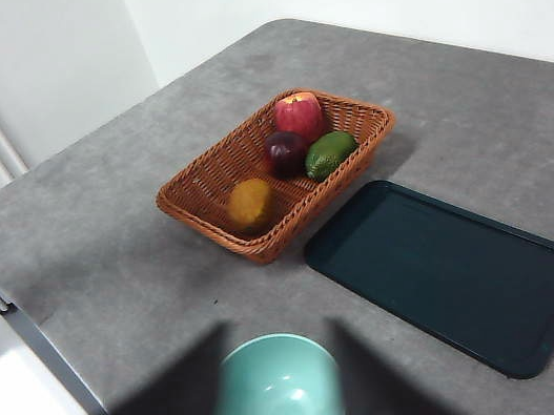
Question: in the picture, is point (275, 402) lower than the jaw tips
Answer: yes

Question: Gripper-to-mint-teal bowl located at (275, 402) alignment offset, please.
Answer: left 1 millimeter, down 238 millimeters

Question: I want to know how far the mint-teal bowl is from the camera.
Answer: 431 millimeters

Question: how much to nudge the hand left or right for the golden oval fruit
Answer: left 30 millimeters

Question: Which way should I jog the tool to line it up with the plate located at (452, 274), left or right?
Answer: right

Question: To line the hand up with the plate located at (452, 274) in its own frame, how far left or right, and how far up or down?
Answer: right 184 millimeters, down 161 millimeters

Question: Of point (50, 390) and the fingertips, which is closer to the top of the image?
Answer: the fingertips

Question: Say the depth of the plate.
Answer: 497 millimeters

